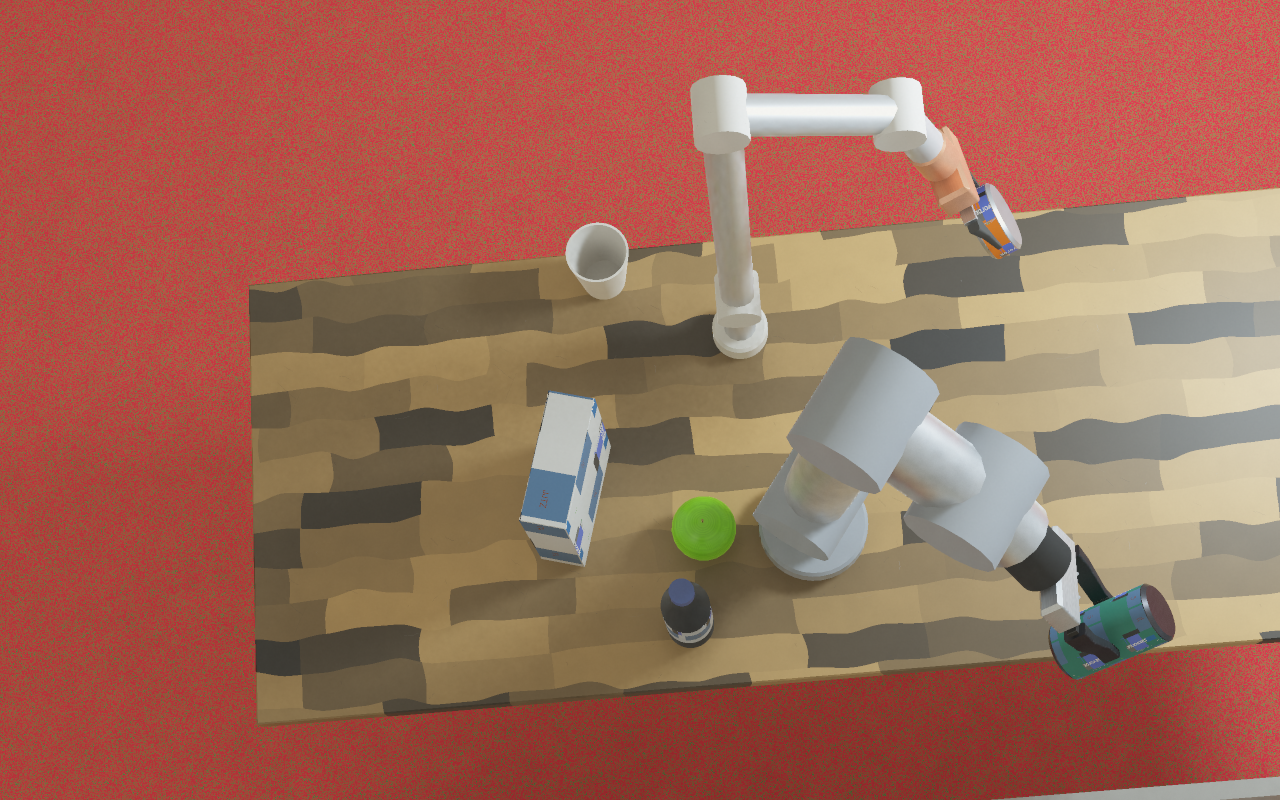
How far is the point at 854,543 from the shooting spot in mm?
2504

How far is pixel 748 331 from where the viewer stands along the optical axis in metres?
2.564

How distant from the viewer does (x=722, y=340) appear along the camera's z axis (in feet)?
8.501

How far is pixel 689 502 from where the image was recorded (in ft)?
8.224

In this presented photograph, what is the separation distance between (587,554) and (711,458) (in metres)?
0.204

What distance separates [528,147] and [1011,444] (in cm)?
167.2

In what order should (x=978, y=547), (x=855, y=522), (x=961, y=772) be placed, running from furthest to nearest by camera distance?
(x=961, y=772) → (x=855, y=522) → (x=978, y=547)

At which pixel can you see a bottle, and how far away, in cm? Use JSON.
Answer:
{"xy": [687, 613], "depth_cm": 235.4}

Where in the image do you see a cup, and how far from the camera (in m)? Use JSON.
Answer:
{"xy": [598, 259], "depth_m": 2.662}

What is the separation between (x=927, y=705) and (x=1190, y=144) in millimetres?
1070

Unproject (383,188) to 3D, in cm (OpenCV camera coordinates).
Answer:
(-45.0, -37.1, 348.1)

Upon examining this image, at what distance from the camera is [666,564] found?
2.549 m

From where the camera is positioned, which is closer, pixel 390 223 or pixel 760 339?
pixel 760 339

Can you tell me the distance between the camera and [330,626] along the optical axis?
8.393 feet

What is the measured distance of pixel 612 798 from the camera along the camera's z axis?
315.9 cm

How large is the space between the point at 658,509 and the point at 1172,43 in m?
1.473

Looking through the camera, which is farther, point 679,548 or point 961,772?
point 961,772

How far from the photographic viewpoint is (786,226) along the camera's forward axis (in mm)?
3407

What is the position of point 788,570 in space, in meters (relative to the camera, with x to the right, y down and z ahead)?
(0.188, 0.215, 2.504)
